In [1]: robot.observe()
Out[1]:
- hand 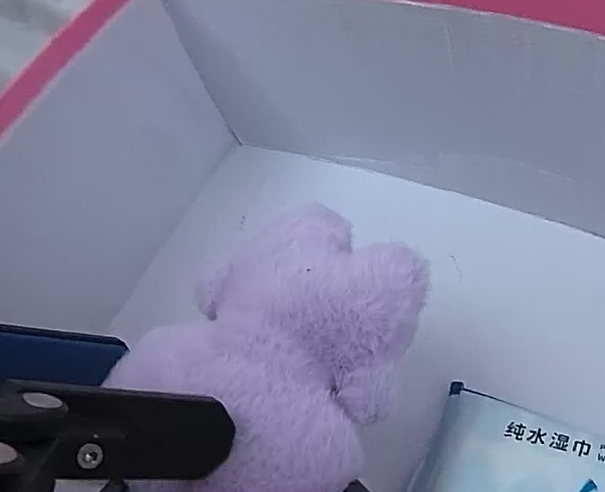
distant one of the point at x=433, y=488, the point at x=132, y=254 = The point at x=132, y=254
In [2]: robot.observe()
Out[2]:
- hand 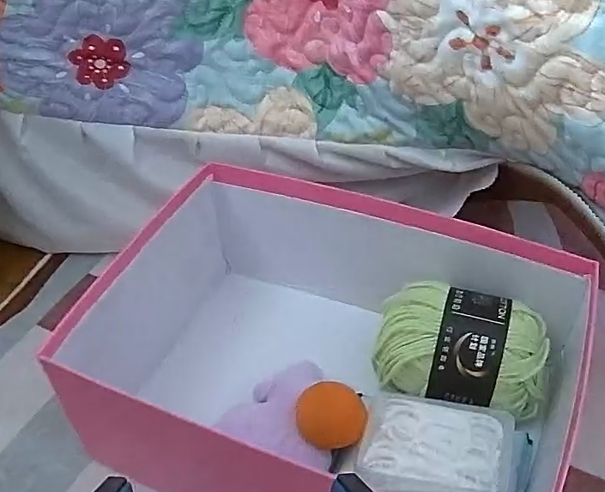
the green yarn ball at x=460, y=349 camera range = 15.2 in
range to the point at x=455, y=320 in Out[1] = 9.0 in
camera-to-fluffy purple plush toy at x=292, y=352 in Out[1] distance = 5.5 in
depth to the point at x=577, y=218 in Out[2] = 15.7 in
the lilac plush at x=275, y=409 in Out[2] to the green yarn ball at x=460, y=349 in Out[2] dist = 4.8 in
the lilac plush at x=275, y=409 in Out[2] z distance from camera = 15.4 in
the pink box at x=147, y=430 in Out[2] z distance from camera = 12.8 in
